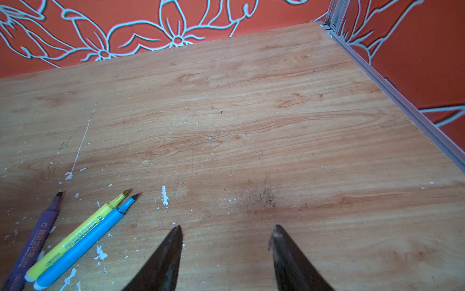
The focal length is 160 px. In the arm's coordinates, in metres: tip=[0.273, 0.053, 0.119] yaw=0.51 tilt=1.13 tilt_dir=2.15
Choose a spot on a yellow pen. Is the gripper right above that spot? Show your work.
Yellow pen: at (36, 270)
Going straight down, the gripper lands at: (240, 253)
Error right in the picture ≈ -0.228 m
Error up in the picture ≈ -0.011 m
Picture right, in the arm's axes = (cos(yaw), sin(yaw)) = (cos(0.51), sin(0.51)) = (0.873, 0.488)
Picture up, in the arm's axes = (-sin(yaw), cos(yaw)) = (-0.488, 0.873)
Move = error right · picture right + error up · picture up = -0.228 · (0.873, 0.488) + (-0.011) · (-0.488, 0.873) = (-0.194, -0.121) m
New position = tip + move = (0.273, 0.053) + (-0.194, -0.121) = (0.079, -0.068) m
Length of the move = √((-0.194)² + (-0.121)²) = 0.229 m
Lined up (within 0.02 m)? 0.229 ≥ 0.02, so no
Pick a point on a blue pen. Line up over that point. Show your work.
Blue pen: at (70, 257)
Going straight down, the gripper lands at: (240, 253)
Error right in the picture ≈ -0.196 m
Error up in the picture ≈ 0.001 m
Picture right, in the arm's axes = (cos(yaw), sin(yaw)) = (cos(0.51), sin(0.51)) = (0.873, 0.488)
Picture up, in the arm's axes = (-sin(yaw), cos(yaw)) = (-0.488, 0.873)
Move = error right · picture right + error up · picture up = -0.196 · (0.873, 0.488) + 0.001 · (-0.488, 0.873) = (-0.172, -0.095) m
New position = tip + move = (0.273, 0.053) + (-0.172, -0.095) = (0.101, -0.042) m
Length of the move = √((-0.172)² + (-0.095)²) = 0.196 m
Lined up before moving (within 0.02 m)? 0.196 ≥ 0.02, so no
